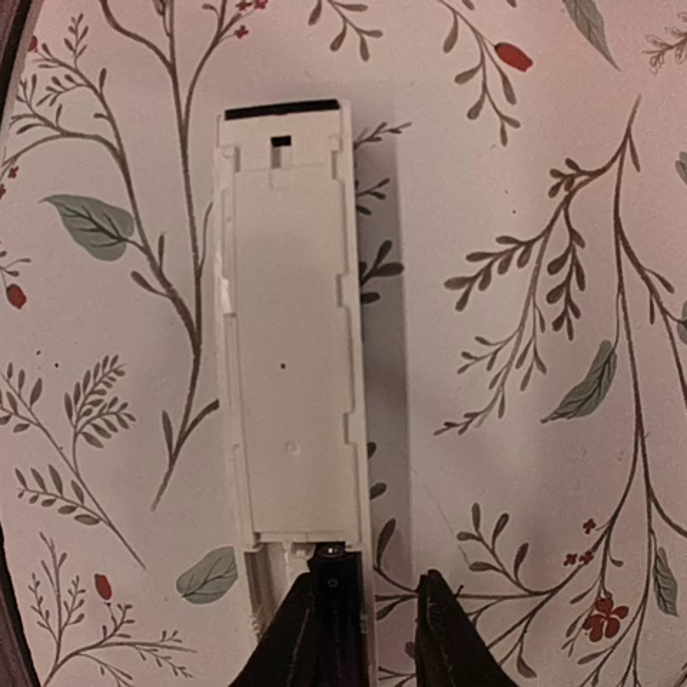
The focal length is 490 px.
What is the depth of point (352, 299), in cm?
9.2
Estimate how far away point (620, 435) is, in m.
0.115
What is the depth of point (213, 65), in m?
0.115
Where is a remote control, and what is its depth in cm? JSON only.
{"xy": [291, 387], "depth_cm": 9.2}
